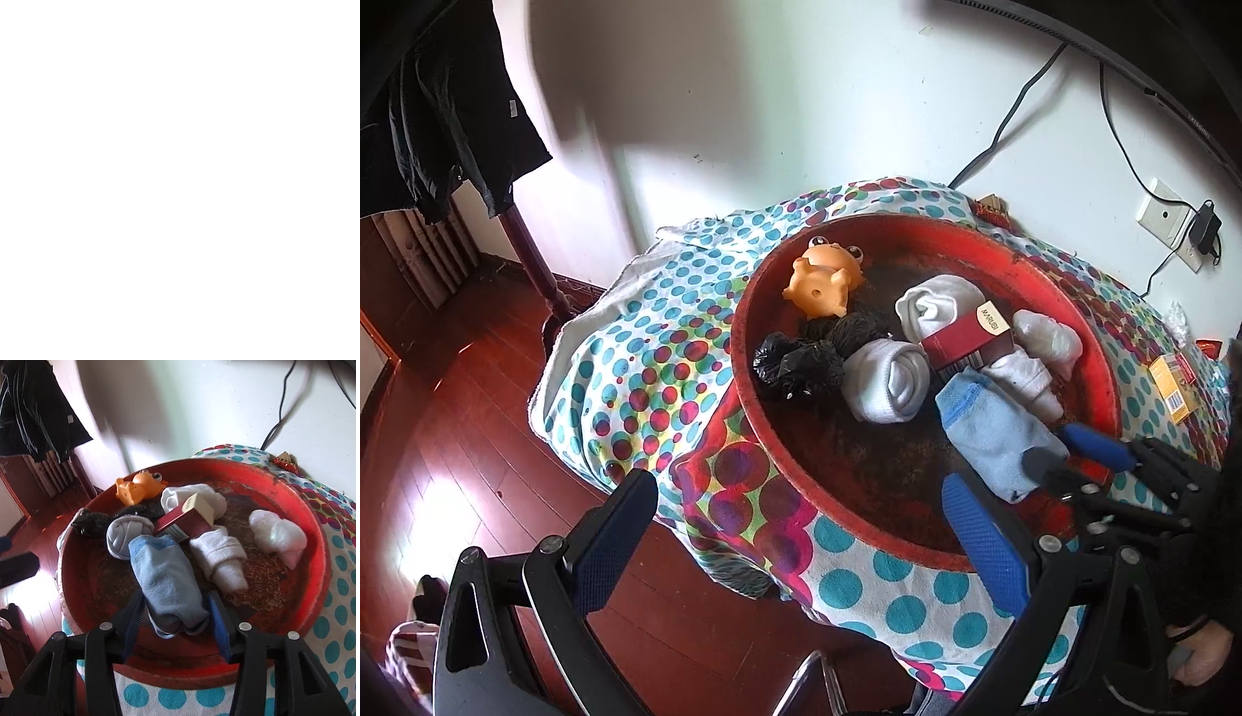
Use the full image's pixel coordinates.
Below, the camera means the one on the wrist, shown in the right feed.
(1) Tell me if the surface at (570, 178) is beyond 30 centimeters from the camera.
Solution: Yes.
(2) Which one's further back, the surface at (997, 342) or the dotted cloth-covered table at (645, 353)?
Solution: The farther one is the dotted cloth-covered table at (645, 353).
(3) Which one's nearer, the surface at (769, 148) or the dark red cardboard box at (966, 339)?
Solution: It's the dark red cardboard box at (966, 339).
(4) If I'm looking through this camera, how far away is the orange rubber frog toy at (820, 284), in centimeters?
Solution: Maybe 23.4 centimeters.
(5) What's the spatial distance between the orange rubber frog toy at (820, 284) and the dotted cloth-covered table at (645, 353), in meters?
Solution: They're about 0.242 meters apart.
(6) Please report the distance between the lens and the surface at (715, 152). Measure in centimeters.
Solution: Approximately 49.6 centimeters.
